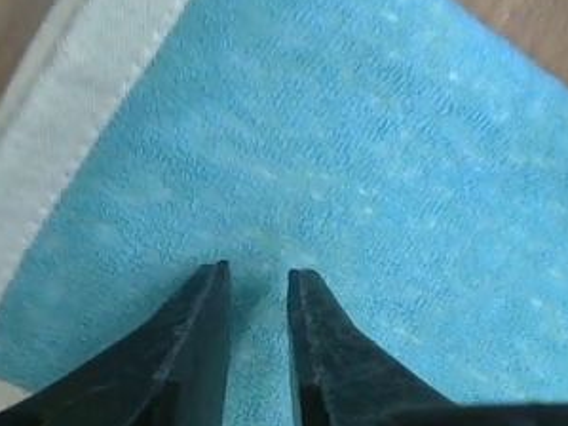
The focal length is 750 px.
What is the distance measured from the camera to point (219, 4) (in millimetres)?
142

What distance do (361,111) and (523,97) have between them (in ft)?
0.141

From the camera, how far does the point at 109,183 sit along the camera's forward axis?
0.144m

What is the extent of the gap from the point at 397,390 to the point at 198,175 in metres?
0.076

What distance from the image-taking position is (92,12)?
0.443 feet

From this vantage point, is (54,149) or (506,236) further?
(506,236)

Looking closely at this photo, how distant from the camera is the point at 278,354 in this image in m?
0.166

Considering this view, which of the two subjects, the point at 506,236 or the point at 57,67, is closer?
the point at 57,67

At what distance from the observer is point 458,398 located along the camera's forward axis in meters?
0.184

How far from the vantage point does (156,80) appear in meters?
0.142

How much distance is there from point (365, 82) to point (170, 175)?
45 millimetres

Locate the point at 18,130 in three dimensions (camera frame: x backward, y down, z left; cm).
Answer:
(-13.8, -1.5, 4.9)

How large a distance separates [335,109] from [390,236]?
0.033 m

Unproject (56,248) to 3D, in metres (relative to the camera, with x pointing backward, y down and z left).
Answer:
(-0.144, 0.007, 0.044)

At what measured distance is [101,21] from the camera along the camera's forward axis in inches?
5.34

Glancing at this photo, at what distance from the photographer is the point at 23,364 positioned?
14.8 centimetres

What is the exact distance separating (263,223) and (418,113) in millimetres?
42

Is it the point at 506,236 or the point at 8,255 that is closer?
the point at 8,255

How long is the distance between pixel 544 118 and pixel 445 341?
5.8 centimetres

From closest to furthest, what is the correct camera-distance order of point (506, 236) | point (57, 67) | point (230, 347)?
point (57, 67)
point (230, 347)
point (506, 236)

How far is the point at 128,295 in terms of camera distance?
150 mm

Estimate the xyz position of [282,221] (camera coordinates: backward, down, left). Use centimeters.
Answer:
(-15.8, 0.2, 0.0)

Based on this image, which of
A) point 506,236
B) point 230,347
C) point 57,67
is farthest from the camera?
point 506,236
